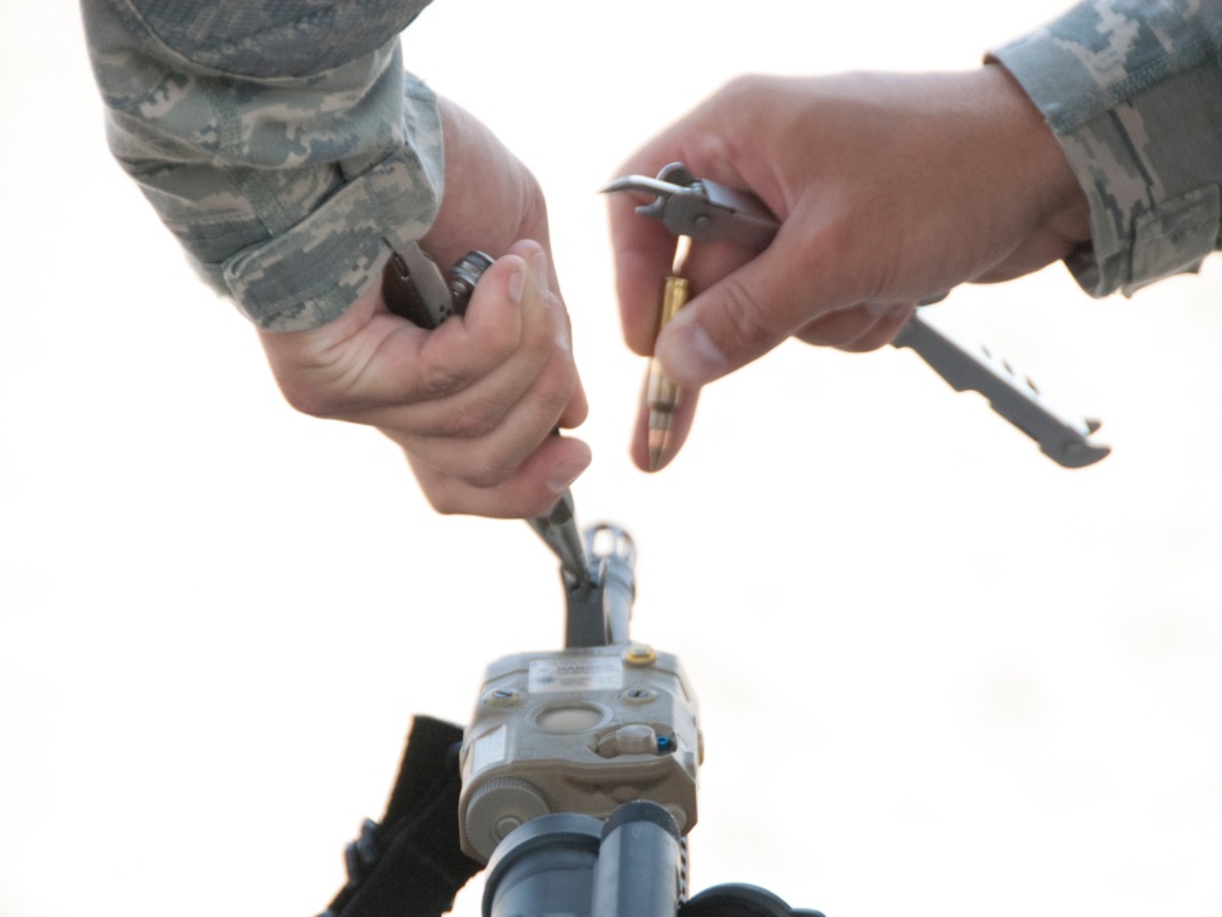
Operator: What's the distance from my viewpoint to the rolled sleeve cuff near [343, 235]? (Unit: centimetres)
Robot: approx. 73.1 cm
